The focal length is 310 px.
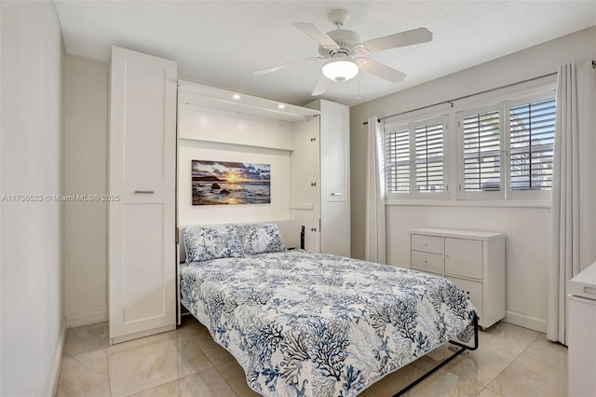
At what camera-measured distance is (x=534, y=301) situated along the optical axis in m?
2.82

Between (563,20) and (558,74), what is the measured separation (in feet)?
1.35

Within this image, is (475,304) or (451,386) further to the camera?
(475,304)

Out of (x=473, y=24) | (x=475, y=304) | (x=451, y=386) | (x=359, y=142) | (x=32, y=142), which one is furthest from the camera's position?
(x=359, y=142)

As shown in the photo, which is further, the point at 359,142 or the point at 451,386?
the point at 359,142

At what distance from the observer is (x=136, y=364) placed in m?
2.27

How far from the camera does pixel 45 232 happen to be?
1.76 meters

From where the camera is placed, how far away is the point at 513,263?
9.70 ft

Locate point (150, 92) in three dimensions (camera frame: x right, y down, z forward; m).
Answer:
(-1.30, -0.93, 2.75)

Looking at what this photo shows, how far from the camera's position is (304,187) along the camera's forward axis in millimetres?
4062

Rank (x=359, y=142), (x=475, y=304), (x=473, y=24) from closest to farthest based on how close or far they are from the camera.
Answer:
1. (x=473, y=24)
2. (x=475, y=304)
3. (x=359, y=142)

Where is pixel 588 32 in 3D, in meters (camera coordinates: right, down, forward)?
(2.32, -1.33, 2.49)

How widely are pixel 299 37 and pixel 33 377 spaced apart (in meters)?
2.70

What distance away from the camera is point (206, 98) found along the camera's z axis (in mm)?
3205

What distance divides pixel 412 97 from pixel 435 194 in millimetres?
1204

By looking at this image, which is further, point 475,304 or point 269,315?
point 475,304

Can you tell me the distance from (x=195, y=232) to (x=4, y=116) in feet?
7.40

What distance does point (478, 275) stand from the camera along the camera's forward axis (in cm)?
282

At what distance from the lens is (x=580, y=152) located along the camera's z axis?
2.46m

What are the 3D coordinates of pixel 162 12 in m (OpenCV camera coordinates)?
(-0.98, -1.34, 2.25)

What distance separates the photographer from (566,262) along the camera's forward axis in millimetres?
2496

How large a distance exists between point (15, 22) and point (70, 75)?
6.82 feet

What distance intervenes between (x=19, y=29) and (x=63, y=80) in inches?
74.5
